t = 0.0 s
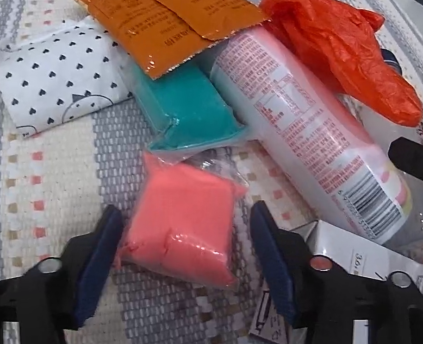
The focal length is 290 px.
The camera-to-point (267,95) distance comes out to 5.1 inches.
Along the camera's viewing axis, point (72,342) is 3.8 inches out.
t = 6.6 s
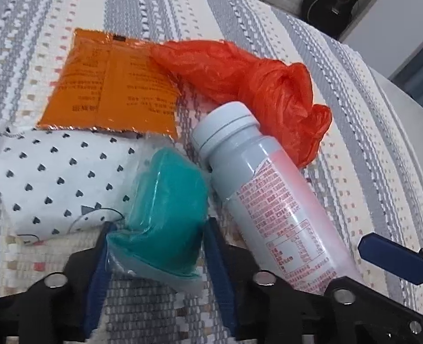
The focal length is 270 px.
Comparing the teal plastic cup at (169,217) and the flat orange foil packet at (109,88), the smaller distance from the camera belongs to the teal plastic cup.
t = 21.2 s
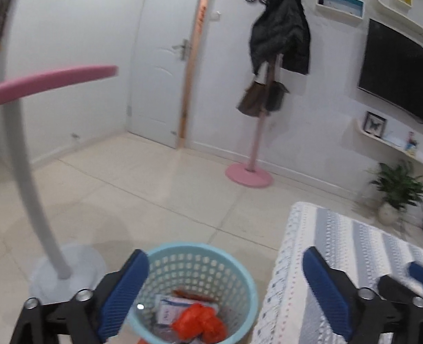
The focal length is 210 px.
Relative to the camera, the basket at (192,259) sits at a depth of 19.2 inches.
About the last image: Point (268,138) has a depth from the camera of 67.0 inches.
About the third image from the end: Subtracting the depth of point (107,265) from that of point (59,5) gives 2.6 inches.
